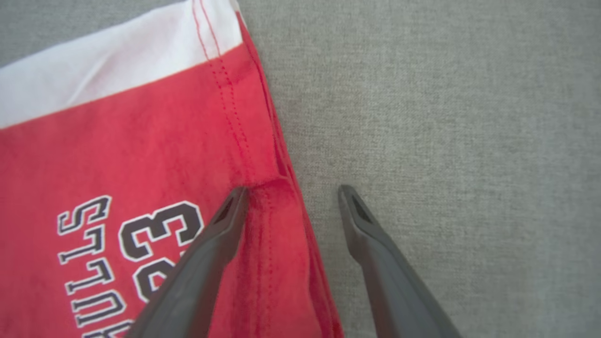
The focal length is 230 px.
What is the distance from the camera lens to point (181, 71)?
0.390 ft

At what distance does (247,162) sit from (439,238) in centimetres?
9.1

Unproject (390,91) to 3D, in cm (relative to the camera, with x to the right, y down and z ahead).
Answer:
(4.0, -4.3, 10.2)

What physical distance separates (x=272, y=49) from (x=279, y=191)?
0.227 feet

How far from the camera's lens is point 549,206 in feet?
0.30

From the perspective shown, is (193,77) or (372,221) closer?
(372,221)

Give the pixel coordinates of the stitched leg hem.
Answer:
(236, 80)

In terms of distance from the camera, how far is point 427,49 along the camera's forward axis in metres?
0.10

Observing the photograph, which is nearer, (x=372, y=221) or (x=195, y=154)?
(x=372, y=221)

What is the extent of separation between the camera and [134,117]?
0.12 m

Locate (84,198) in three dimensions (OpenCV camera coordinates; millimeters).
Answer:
(-107, 6, 110)

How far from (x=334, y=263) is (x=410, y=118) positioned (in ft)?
0.24

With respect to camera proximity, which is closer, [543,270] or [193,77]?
[543,270]

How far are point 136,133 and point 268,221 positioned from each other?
0.269 ft

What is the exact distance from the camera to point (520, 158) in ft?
0.31

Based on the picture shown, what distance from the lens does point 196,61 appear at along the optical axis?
118 mm

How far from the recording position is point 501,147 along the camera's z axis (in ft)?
0.31

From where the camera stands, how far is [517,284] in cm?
9.2
